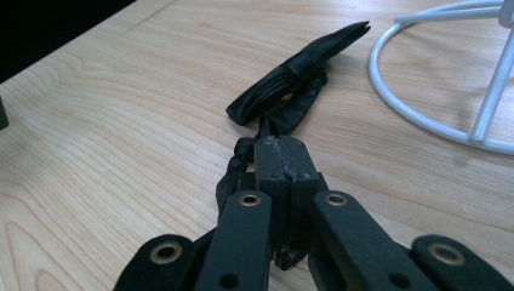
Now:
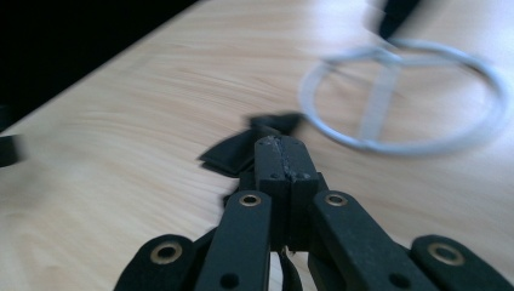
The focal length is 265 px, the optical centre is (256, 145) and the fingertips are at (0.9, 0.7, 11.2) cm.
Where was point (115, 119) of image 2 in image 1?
[124, 81]
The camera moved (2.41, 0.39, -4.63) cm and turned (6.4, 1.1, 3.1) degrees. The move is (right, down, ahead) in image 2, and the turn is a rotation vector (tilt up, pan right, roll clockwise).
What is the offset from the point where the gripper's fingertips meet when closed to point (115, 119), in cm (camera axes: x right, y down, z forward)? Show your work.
Same point in image 1: (124, 81)
Lens distortion: small
Without the rotation = (124, 81) rotated by (-6.4, -1.1, -3.1) degrees = (118, 118)
Disparity in x = 118 − 115 = 3 px, too small to triangulate
Depth ≈ 28.7 cm
Right of the camera = (x − centre x) × depth / focal length = (115 − 256) × 28.7 / 265 = -15.3 cm
Down from the camera = (y − centre y) × depth / focal length = (119 − 145) × 28.7 / 265 = -2.8 cm
Offset = (right, down, depth) − fingertips = (-15.3, -2.8, 28.7) − (0.9, 0.7, 11.2) = (-16.2, -3.5, 17.5) cm
Would the fingertips close on that exact spot? no
